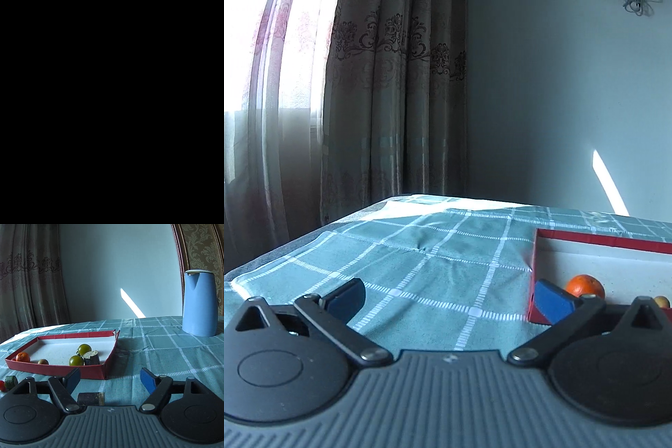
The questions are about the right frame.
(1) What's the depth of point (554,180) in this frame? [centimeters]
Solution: 114.4 centimeters
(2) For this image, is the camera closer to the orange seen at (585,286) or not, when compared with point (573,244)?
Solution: Yes
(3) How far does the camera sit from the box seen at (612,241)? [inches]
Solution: 13.5 inches
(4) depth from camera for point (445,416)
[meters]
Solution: 0.041 meters
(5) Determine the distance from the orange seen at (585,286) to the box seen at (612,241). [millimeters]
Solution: 179 millimeters
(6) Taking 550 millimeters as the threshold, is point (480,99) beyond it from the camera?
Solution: Yes
